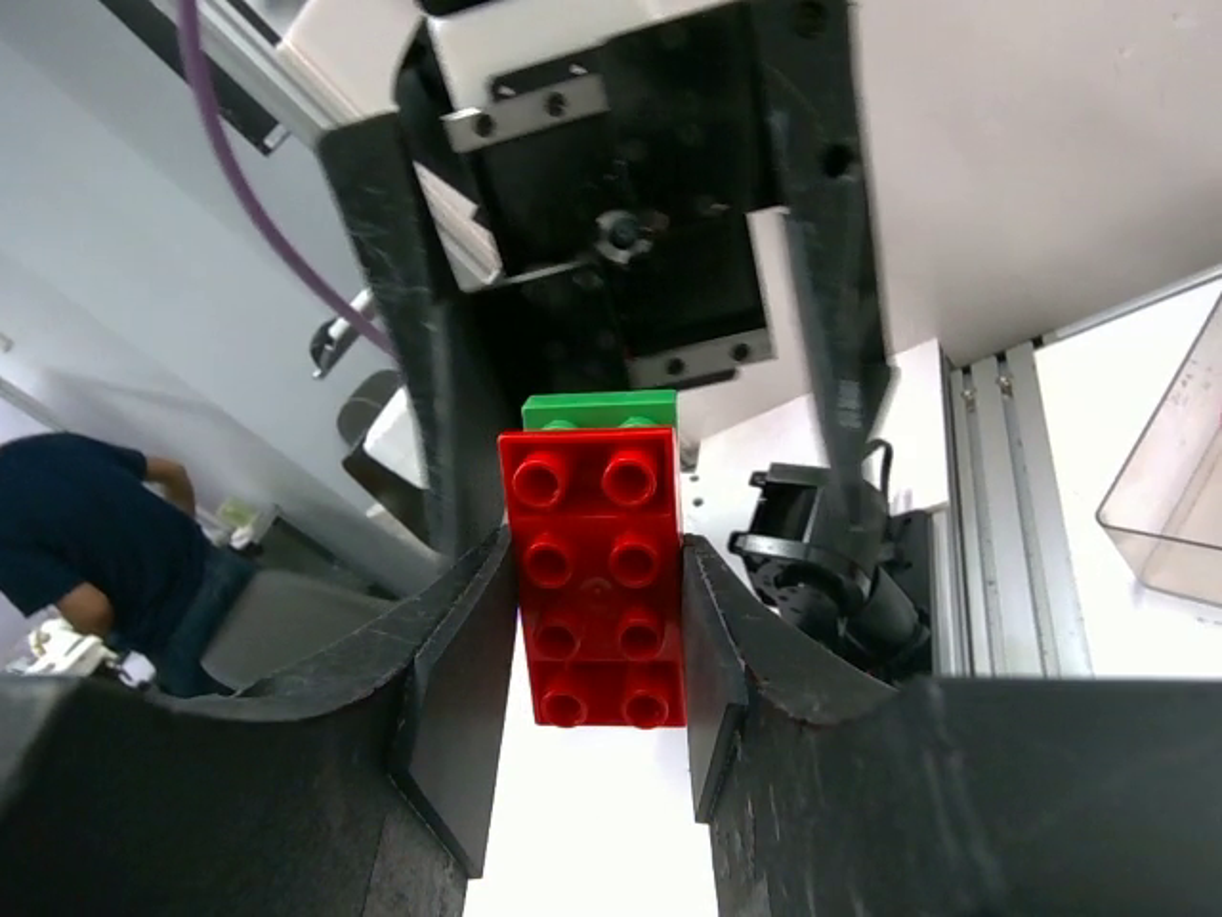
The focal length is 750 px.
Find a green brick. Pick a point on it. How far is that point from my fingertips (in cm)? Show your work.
Where the fingertips would meet: at (598, 549), depth ≈ 14.9 cm
Green brick: at (600, 409), depth ≈ 14.1 cm
Ahead = object depth − fingertip depth = 14.1 − 14.9 = -0.8 cm
Right of the fingertips ≈ 0.1 cm
Down from the fingertips ≈ -2.7 cm
Total distance = √(ahead² + right² + down²) = √((-0.8)² + 0.1² + (-2.7)²) = 2.8 cm
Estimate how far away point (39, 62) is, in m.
2.133
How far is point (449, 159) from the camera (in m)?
0.214
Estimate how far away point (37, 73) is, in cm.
214.4
